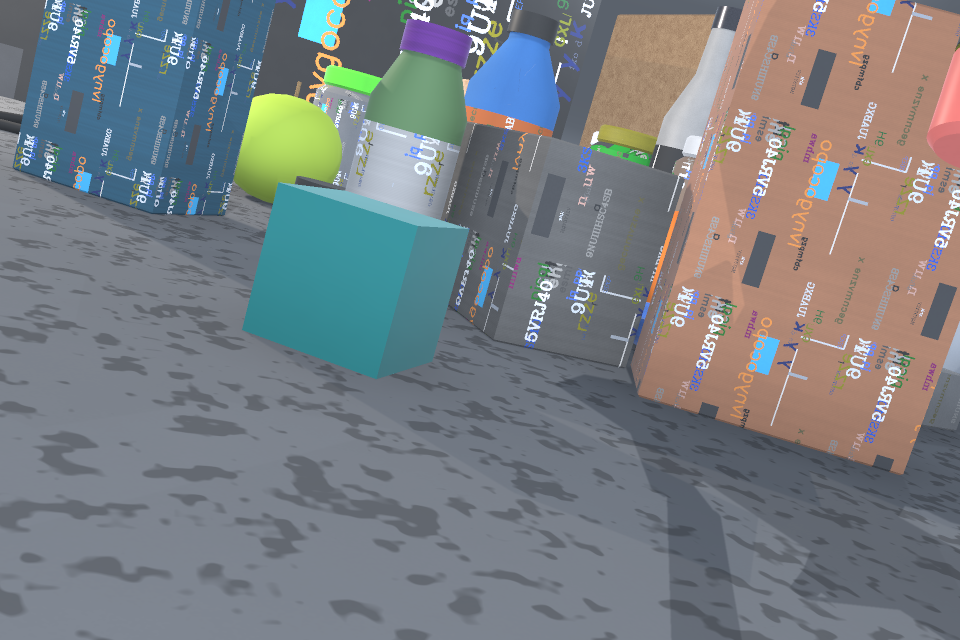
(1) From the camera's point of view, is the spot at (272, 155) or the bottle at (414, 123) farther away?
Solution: spot at (272, 155)
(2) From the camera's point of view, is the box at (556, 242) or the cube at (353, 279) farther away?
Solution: box
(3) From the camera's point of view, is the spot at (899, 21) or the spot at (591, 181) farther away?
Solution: spot at (591, 181)
